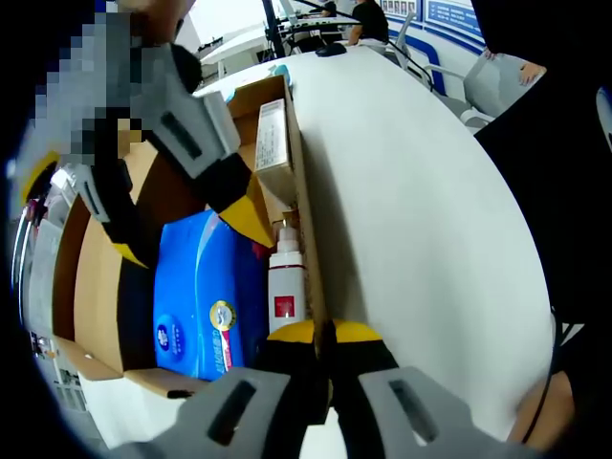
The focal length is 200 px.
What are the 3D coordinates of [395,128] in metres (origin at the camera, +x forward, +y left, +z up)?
(0.240, -0.108, 0.144)

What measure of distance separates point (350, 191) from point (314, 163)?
0.059 m

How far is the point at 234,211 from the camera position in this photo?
9.7cm

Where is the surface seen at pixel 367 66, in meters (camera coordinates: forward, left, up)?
(0.358, -0.121, 0.405)

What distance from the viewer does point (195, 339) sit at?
104 mm

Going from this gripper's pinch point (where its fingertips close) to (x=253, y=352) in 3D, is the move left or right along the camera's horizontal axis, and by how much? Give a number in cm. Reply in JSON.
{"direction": "left", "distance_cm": 4.1}

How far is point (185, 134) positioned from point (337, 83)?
1.218 feet

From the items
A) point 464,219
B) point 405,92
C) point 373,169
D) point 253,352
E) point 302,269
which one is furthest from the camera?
point 405,92

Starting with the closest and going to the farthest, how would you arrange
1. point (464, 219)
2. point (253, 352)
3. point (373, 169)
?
point (253, 352) → point (464, 219) → point (373, 169)

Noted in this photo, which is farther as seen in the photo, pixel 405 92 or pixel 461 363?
pixel 405 92

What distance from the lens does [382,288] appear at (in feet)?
0.525

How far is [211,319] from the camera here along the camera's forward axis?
0.360 feet

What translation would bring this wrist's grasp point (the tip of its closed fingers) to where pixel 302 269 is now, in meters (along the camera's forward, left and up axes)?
(0.021, 0.009, 0.024)

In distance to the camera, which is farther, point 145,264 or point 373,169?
point 373,169

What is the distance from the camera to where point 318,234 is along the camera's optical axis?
189 millimetres

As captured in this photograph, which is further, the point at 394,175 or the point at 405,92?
the point at 405,92

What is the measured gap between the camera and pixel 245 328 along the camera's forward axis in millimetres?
116

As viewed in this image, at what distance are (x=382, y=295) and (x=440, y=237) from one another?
0.081m

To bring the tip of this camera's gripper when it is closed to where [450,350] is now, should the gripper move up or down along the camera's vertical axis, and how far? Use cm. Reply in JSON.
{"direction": "down", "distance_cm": 5.3}

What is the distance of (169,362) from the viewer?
3.80 inches

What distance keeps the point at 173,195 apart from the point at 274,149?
139 mm

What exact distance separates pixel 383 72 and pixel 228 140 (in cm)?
45.9

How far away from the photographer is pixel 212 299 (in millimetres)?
116

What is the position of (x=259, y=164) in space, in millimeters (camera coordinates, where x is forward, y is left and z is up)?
(148, 46, 53)

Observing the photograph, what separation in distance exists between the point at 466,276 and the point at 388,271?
80 mm

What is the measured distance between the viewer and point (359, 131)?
9.59 inches

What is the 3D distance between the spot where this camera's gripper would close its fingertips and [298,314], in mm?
13
